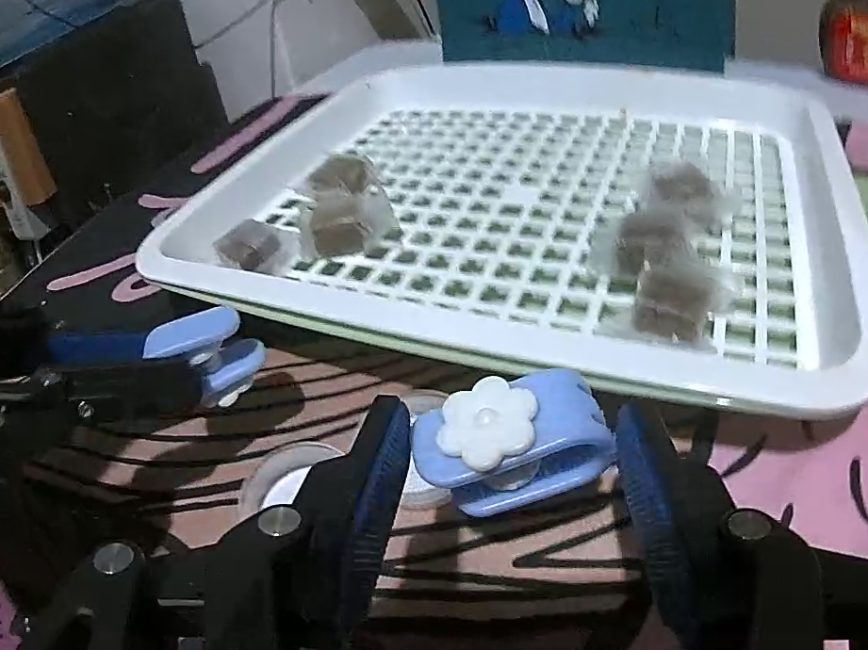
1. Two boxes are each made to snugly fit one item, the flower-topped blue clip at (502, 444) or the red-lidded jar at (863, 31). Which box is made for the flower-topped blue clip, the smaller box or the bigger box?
The smaller box
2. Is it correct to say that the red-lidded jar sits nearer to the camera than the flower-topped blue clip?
No
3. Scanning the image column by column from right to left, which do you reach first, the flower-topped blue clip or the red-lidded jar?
The red-lidded jar
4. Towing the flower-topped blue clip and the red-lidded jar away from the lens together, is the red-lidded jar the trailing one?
No
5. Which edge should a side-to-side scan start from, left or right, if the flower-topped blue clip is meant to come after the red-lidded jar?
Right
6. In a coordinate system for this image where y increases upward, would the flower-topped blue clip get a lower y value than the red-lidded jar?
Yes
